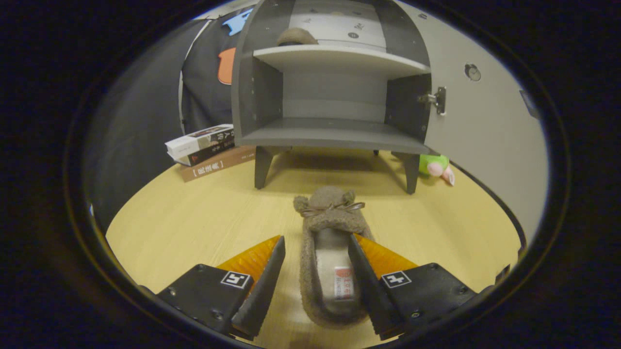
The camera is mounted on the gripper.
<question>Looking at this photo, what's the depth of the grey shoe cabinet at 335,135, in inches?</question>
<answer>~10.7 in</answer>
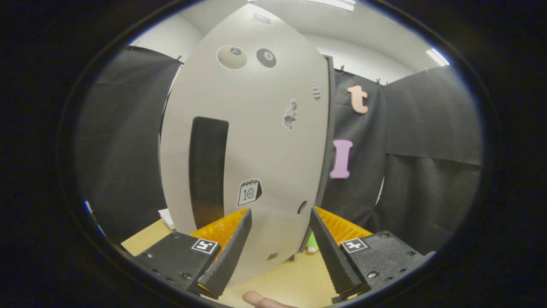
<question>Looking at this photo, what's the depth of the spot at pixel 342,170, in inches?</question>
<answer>~39.9 in</answer>
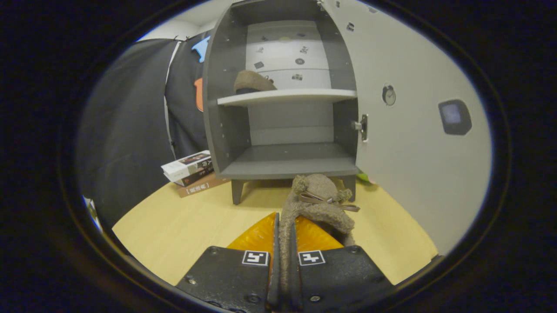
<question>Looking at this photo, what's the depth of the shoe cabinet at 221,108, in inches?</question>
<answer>~13.4 in</answer>
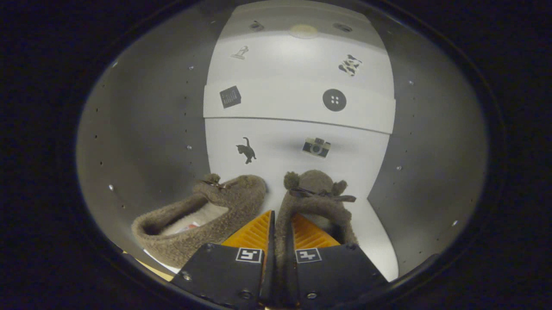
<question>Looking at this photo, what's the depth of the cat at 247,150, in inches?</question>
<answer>~9.5 in</answer>
